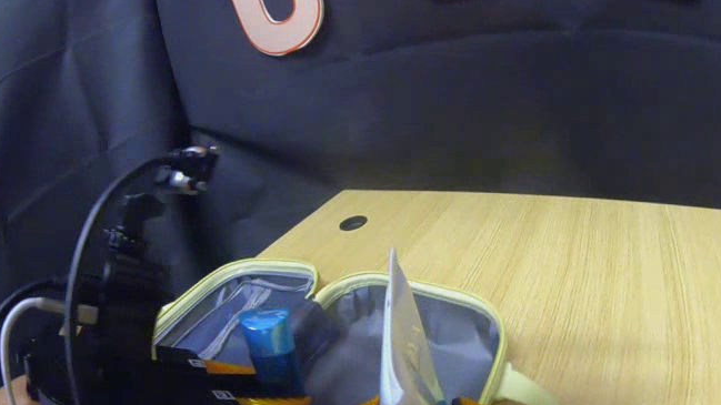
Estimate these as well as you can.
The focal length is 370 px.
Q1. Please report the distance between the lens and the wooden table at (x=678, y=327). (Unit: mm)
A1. ~212 mm

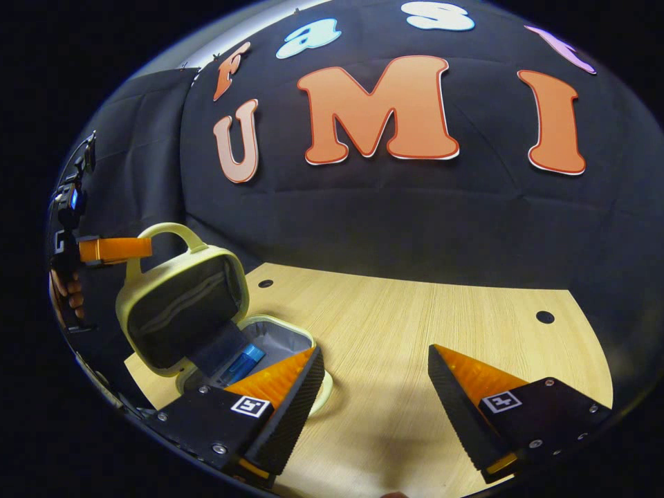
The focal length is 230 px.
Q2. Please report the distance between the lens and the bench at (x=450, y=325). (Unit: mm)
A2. ~382 mm

